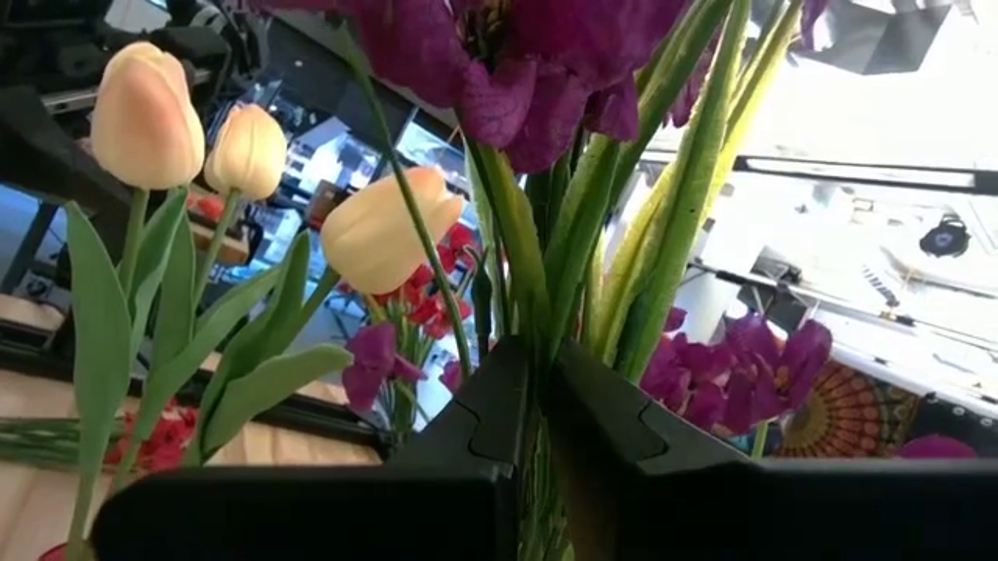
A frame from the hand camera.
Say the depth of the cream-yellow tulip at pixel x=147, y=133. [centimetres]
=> 15.5 cm.
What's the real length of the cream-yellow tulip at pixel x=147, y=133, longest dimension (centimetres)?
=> 4.5 cm.
